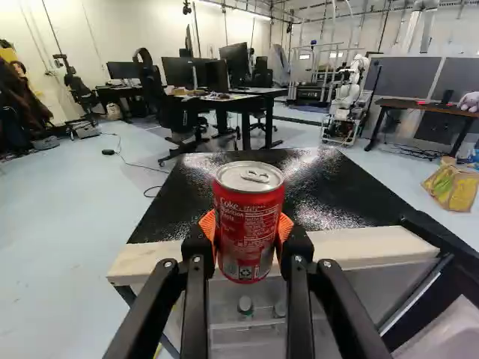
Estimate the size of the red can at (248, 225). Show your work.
Actual span ≈ 11.6 cm
Opposite edges: (248, 161), (248, 283)
Span in pixels = 283 - 161 = 122 px
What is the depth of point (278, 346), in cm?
55.7
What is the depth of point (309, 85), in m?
5.266
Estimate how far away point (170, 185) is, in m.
0.390
